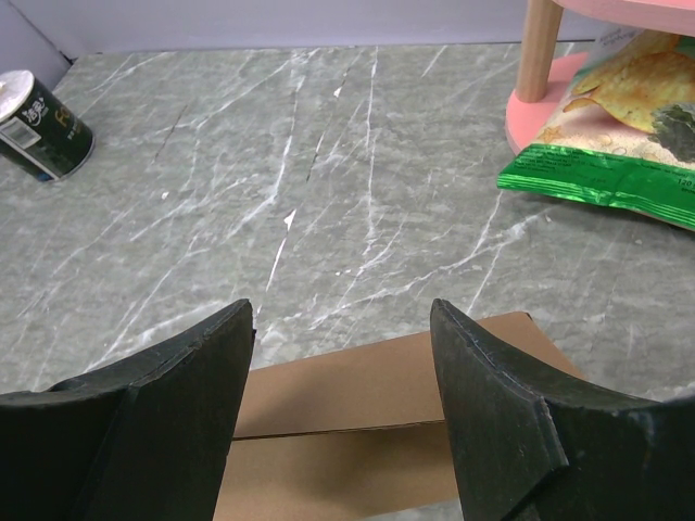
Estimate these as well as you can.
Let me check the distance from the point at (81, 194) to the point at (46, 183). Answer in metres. 0.076 metres
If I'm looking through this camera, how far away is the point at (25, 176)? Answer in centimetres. 60.1 centimetres
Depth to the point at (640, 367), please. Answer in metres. 0.326 metres
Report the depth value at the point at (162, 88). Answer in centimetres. 63.4 centimetres
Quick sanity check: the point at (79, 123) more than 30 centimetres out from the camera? Yes
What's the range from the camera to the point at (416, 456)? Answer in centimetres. 15.3 centimetres
